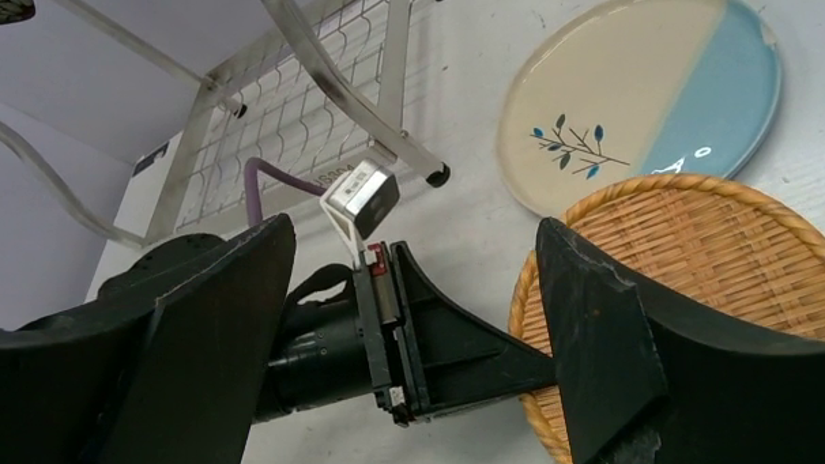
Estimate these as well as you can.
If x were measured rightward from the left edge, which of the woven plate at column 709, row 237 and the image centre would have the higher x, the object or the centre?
the object

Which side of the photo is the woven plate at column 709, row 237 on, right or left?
right

